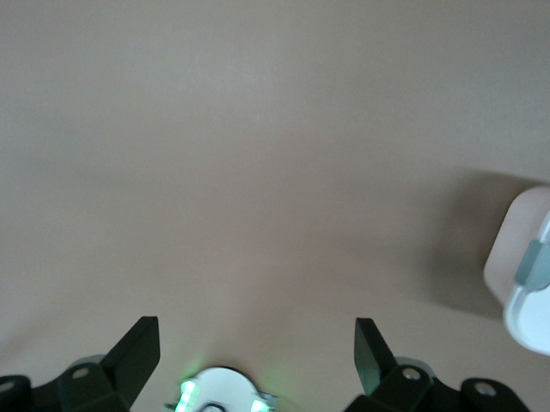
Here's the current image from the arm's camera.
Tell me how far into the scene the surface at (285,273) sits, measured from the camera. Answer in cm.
That's 64.2 cm.
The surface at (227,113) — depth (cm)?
It's 58.3 cm away.
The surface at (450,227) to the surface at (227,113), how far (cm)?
Estimated: 43.9 cm.
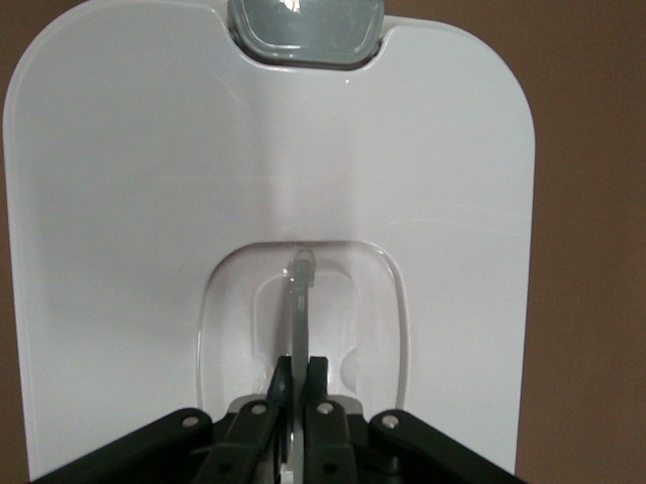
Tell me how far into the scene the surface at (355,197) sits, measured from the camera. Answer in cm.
That's 18.8 cm.
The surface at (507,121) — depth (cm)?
It's 19.9 cm away.
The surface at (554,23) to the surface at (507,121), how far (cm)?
Estimated: 25.8 cm.
